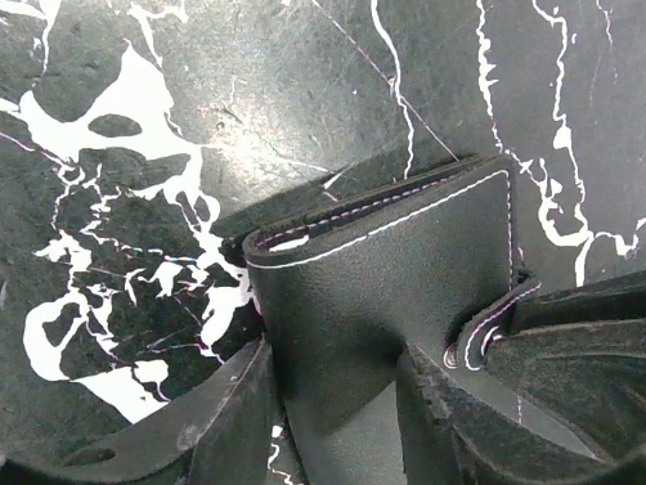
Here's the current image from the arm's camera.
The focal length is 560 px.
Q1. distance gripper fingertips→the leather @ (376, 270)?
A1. Something like 2.7 centimeters.

